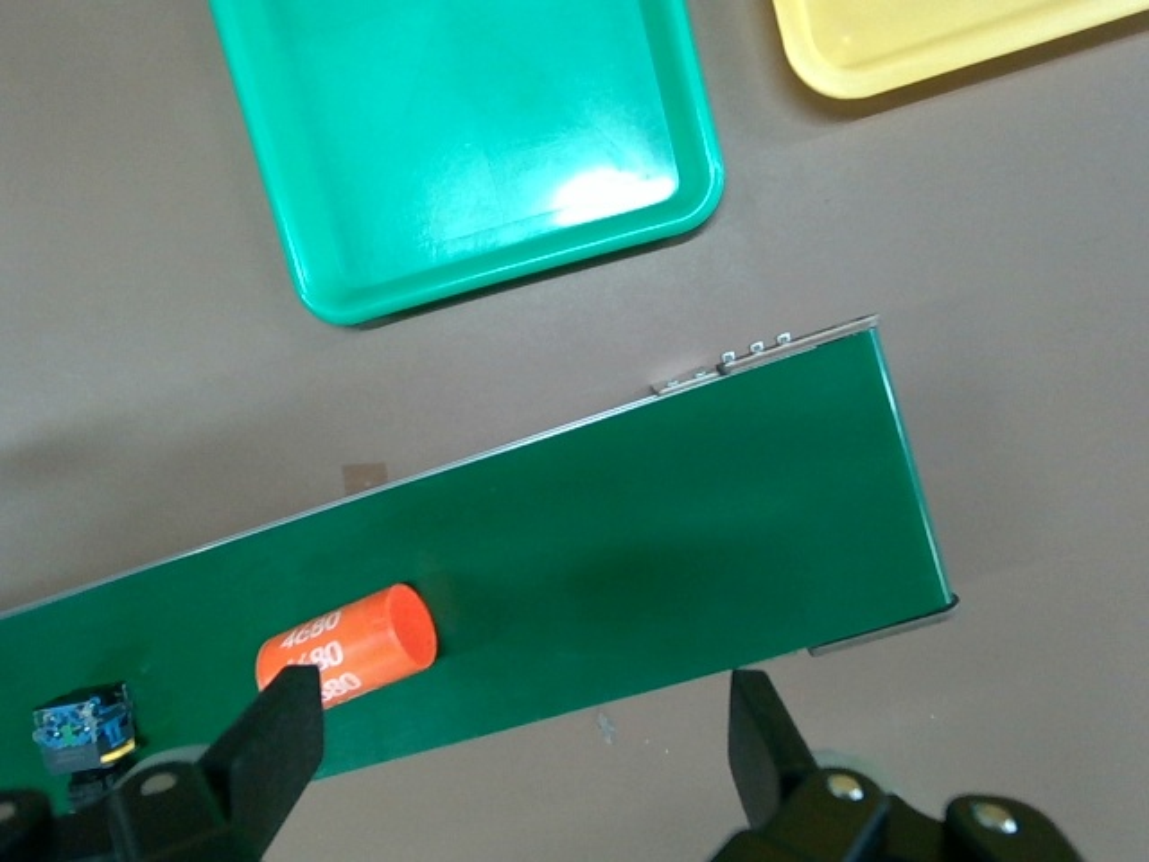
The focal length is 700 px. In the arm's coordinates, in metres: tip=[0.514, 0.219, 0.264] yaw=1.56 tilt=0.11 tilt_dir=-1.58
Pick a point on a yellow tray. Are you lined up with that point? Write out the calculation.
Yellow tray: pixel (934, 45)
Spot straight below the gripper: (596, 504)
Error right in the picture ~ 0.178 m
Error up in the picture ~ 0.238 m
Picture right, in the arm's axes = (cos(yaw), sin(yaw)) = (cos(1.56), sin(1.56)) = (0.011, 1.000)
Picture up, in the arm's axes = (-sin(yaw), cos(yaw)) = (-1.000, 0.011)
Move = error right * picture right + error up * picture up = 0.178 * (0.011, 1.000) + 0.238 * (-1.000, 0.011) = (-0.236, 0.181) m
Target = tip + move = (0.514, 0.219) + (-0.236, 0.181) = (0.278, 0.400) m
Length of the move = sqrt((-0.236)**2 + 0.181**2) = 0.297 m
Lined up (within 0.02 m)? 0.297 >= 0.02, so no
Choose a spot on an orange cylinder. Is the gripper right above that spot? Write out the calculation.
Orange cylinder: pixel (350, 649)
Spot straight below the gripper: (596, 504)
Error right in the picture ~ -0.123 m
Error up in the picture ~ -0.070 m
Picture right, in the arm's axes = (cos(yaw), sin(yaw)) = (cos(1.56), sin(1.56)) = (0.011, 1.000)
Picture up, in the arm's axes = (-sin(yaw), cos(yaw)) = (-1.000, 0.011)
Move = error right * picture right + error up * picture up = -0.123 * (0.011, 1.000) + (-0.070) * (-1.000, 0.011) = (0.069, -0.124) m
Target = tip + move = (0.514, 0.219) + (0.069, -0.124) = (0.583, 0.095) m
Length of the move = sqrt(0.069**2 + (-0.124)**2) = 0.142 m
Lined up (within 0.02 m)? 0.142 >= 0.02, so no
